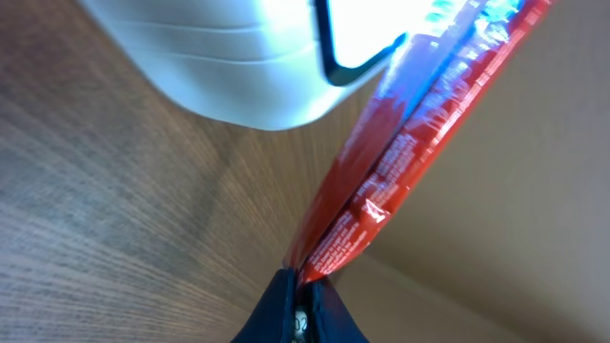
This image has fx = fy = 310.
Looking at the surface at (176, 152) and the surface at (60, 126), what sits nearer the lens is the surface at (60, 126).
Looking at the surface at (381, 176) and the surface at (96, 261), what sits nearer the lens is the surface at (381, 176).
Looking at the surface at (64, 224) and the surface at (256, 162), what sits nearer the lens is the surface at (64, 224).
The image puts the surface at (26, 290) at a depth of 4.3 inches.
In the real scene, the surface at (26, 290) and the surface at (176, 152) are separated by 2.9 inches, point to point.
